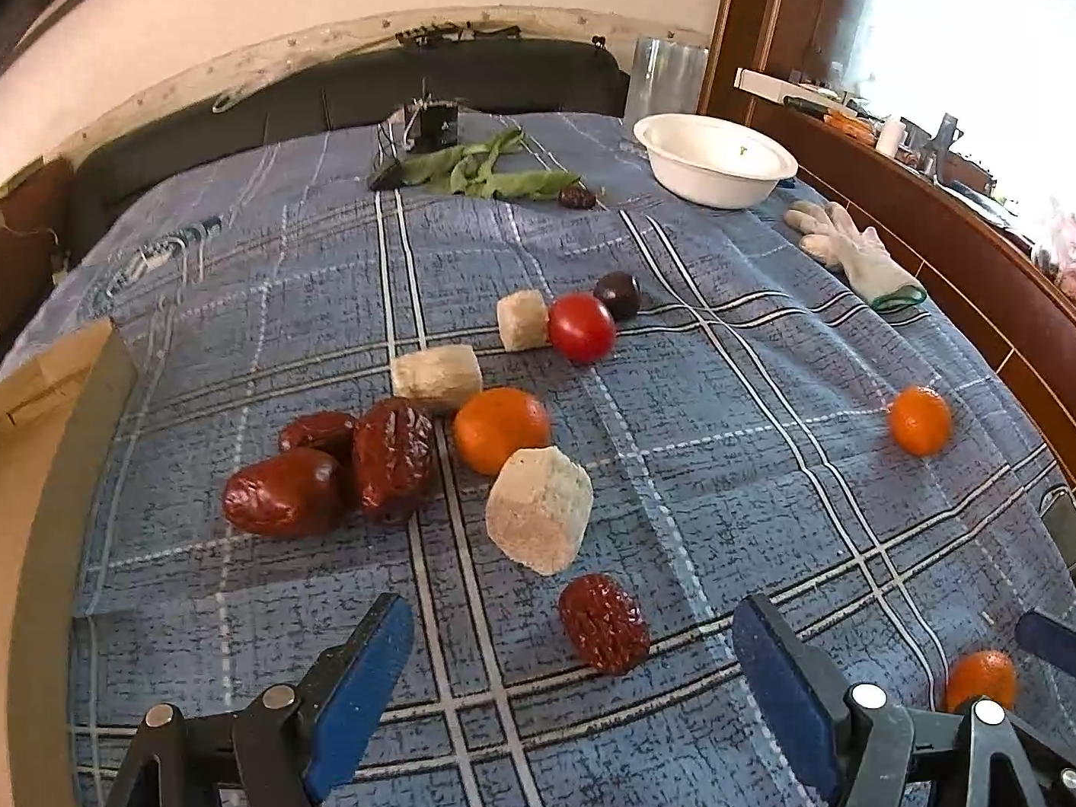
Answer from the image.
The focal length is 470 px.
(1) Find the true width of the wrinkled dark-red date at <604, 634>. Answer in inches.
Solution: 0.8 inches.
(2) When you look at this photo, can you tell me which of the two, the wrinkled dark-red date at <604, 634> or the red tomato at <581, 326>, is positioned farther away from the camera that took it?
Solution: The red tomato.
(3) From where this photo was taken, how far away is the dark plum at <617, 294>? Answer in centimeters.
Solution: 21.8 centimeters.
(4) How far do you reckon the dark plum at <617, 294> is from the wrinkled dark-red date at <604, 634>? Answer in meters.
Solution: 0.163 meters.
